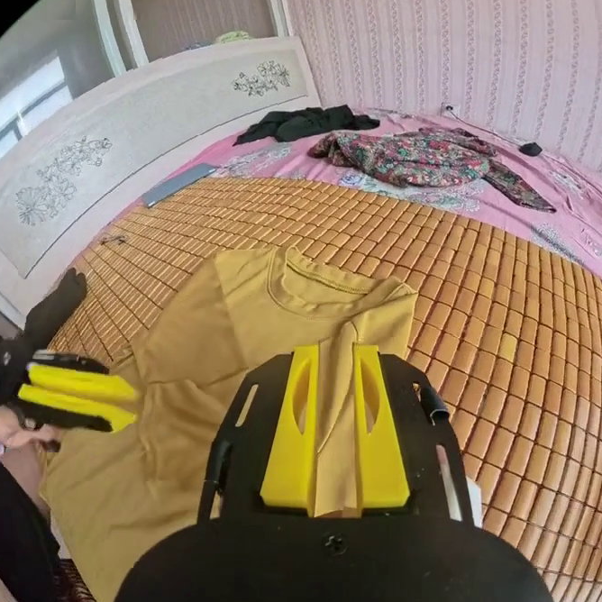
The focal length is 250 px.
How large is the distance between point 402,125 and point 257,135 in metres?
0.602

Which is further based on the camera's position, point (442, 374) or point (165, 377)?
point (165, 377)

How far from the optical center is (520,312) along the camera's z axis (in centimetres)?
23.7

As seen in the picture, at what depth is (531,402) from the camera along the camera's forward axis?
170 mm

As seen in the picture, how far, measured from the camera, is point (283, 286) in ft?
1.138

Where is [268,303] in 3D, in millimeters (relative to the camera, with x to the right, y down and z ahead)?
(-43, 2, 332)

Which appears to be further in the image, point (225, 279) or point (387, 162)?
point (387, 162)

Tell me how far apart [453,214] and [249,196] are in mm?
443

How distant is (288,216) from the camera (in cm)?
46.8

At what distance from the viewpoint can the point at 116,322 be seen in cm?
39.5

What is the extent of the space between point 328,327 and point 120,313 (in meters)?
0.389

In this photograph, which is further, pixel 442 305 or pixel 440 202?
pixel 440 202

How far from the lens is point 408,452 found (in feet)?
0.190

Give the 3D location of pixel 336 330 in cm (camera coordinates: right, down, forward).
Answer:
(4.0, 3.3, 28.3)

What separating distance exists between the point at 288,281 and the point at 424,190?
35.8cm

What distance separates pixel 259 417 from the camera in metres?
0.076

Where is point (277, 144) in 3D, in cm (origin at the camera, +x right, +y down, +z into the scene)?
(-10.5, -59.6, 88.3)

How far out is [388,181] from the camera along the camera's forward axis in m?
0.500

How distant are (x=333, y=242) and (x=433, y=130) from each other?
0.653m

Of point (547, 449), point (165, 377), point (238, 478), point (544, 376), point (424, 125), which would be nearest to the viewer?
point (238, 478)

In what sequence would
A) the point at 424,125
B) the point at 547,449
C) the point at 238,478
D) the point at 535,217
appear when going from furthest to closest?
the point at 424,125 > the point at 535,217 > the point at 547,449 > the point at 238,478

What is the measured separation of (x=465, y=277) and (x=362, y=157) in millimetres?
403

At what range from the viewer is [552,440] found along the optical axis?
0.449 ft
